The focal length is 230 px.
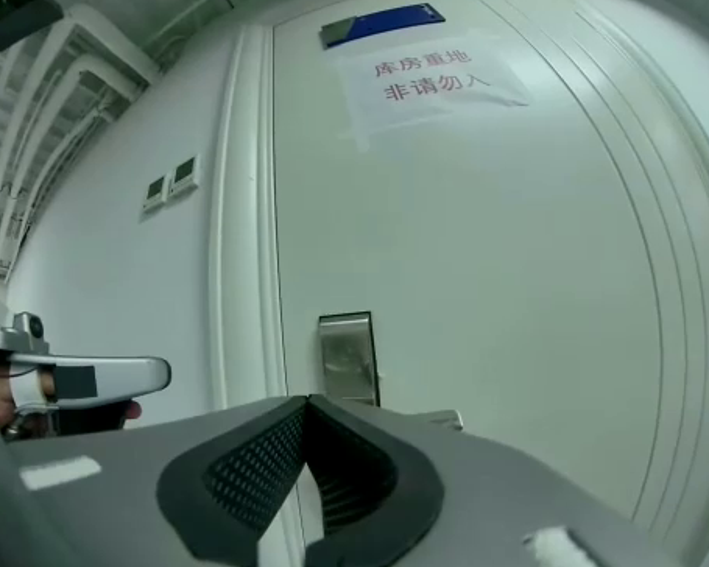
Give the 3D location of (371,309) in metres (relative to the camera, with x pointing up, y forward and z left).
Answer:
(-0.032, 0.298, -0.022)

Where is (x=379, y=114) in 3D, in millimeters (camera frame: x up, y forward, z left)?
(271, 337, -49)

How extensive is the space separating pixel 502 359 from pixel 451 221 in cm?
17.5

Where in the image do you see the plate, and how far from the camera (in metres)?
(348,355), 0.286 metres

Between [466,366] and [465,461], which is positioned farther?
[466,366]

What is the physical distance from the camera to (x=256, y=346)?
0.309 meters

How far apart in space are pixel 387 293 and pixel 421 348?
0.255 feet

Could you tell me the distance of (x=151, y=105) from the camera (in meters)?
0.546

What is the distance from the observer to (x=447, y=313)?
27.8cm

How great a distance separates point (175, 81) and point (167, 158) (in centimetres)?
44.7

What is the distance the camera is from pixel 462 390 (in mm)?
261

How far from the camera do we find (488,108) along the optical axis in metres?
0.299

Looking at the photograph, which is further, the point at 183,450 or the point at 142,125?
the point at 142,125

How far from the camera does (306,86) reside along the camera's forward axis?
383 mm

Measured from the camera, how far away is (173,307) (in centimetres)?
36.2

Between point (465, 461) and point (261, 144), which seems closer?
point (465, 461)

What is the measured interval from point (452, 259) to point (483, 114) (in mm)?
237

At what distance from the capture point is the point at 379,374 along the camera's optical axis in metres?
0.283
